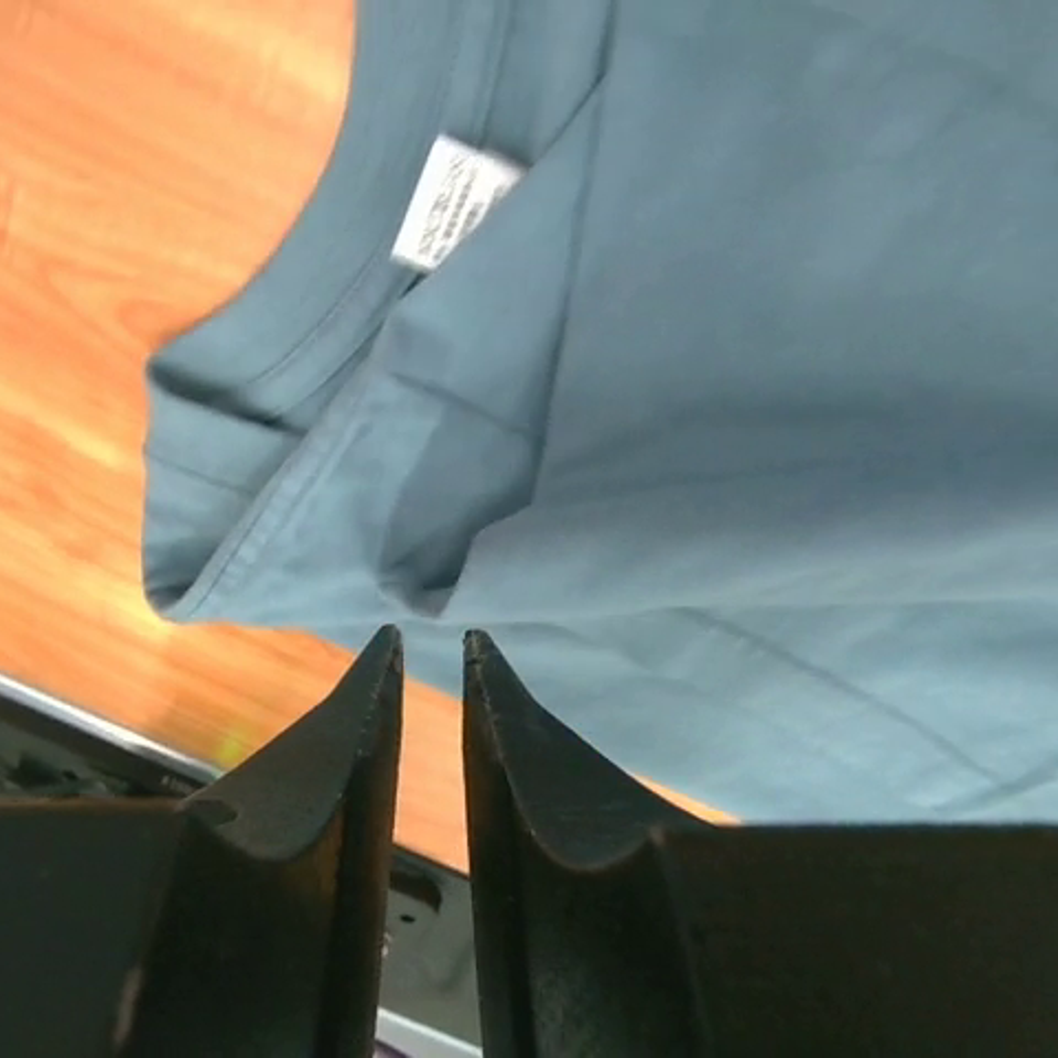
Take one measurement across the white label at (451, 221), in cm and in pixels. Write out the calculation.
Actual size ≈ 2.6 cm
Edges: (433, 270), (479, 151)
Size in the image = √((479 − 433)² + (270 − 151)²) = 128 px
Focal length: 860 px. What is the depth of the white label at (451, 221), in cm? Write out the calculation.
Distance = focal length × actual size / size in the image = 860 × 2.6 / 128 = 17.5 cm
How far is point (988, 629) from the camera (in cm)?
20.4
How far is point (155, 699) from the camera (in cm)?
30.3
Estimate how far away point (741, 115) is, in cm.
15.4
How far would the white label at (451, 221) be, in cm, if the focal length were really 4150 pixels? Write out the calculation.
Distance = focal length × actual size / size in the image = 4150 × 2.6 / 128 = 84.3 cm
